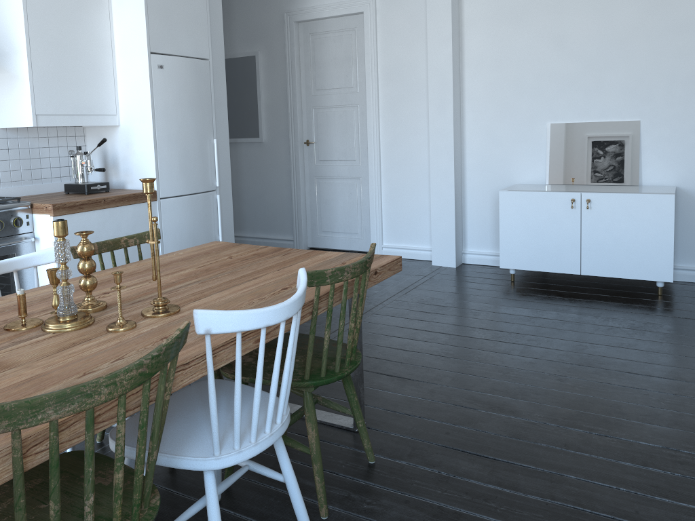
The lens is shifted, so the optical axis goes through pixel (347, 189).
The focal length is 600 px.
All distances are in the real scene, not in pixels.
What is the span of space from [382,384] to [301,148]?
3.62 metres

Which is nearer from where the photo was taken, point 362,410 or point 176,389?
point 176,389

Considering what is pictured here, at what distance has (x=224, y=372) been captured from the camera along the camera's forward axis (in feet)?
6.63

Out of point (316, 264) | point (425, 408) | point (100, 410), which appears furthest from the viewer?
point (425, 408)

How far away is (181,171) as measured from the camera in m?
4.27

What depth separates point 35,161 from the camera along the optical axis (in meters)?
4.07

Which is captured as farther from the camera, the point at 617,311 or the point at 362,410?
the point at 617,311

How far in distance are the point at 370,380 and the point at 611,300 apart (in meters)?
2.08

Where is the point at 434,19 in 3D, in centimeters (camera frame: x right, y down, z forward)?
(75, -146, 513)

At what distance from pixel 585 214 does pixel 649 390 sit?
70.7 inches

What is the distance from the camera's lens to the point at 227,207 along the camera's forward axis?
4846mm

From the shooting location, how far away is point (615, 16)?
4627 mm

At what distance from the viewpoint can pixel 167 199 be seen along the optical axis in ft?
13.7

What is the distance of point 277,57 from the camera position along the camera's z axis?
622 centimetres

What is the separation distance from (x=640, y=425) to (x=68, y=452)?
6.99ft

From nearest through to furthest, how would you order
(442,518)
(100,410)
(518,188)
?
(100,410) → (442,518) → (518,188)

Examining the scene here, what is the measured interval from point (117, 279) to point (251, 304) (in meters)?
0.41

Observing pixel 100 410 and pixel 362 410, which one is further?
pixel 362 410

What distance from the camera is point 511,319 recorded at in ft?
12.5

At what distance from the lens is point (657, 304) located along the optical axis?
4.02 metres

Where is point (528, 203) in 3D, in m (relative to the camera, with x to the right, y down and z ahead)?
(1.38, 0.11, 4.55)

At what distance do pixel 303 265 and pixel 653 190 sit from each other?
19.4 ft

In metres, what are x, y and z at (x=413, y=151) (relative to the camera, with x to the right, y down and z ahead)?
(0.62, -0.35, 5.57)
